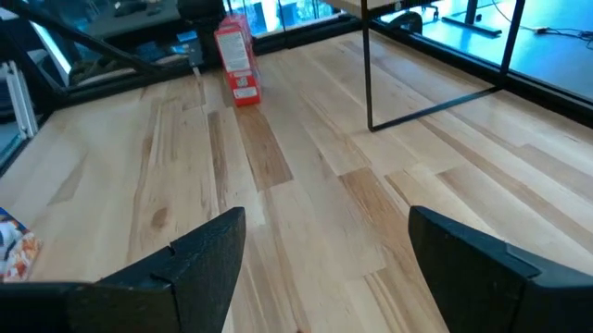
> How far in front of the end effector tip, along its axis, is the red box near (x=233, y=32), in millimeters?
375 millimeters
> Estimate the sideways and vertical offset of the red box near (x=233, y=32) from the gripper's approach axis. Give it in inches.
left: 4.3 inches, up: 3.3 inches
